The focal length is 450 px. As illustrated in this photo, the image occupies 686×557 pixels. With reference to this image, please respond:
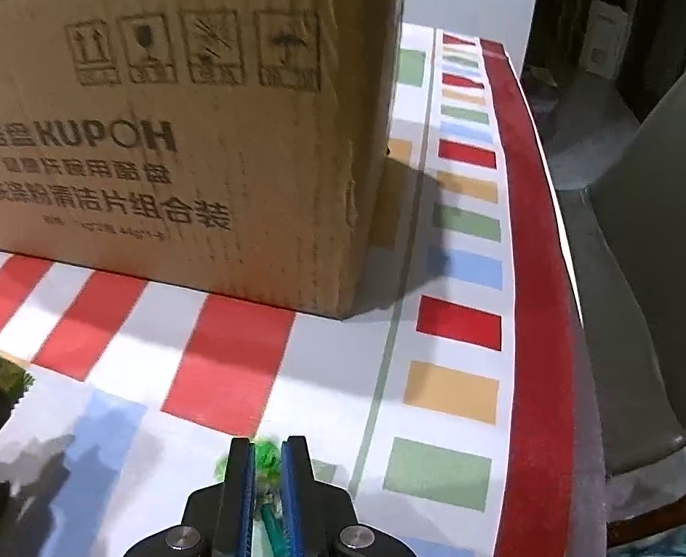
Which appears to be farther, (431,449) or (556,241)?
(556,241)

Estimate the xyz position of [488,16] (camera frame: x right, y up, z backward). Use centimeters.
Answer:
(45.2, 76.6, -110.3)

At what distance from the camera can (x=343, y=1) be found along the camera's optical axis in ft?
0.31

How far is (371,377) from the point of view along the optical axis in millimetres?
182

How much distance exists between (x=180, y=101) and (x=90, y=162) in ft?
0.18

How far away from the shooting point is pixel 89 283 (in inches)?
8.05

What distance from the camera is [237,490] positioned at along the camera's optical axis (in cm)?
8.7

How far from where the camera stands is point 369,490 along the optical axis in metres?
0.15

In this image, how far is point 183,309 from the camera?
0.20 m

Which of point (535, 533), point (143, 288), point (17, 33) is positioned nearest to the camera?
point (17, 33)

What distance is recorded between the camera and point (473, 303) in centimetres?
21.2

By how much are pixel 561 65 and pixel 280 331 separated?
11.213 feet

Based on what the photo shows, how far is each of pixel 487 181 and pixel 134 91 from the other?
8.88 inches

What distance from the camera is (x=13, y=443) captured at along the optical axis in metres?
0.14

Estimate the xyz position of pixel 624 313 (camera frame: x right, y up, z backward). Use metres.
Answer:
(0.416, -0.036, -0.562)

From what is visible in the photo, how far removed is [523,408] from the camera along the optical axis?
17.6 centimetres

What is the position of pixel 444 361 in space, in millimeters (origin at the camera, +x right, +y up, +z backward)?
(45, -35, -190)

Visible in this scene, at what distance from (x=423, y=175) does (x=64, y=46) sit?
0.22 meters

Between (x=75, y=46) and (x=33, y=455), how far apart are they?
159 millimetres

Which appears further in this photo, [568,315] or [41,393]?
[568,315]

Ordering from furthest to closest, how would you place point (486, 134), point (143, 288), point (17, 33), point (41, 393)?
point (486, 134) → point (143, 288) → point (41, 393) → point (17, 33)

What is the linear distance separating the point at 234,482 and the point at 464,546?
9.8cm

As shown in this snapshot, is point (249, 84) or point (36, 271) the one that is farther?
point (36, 271)
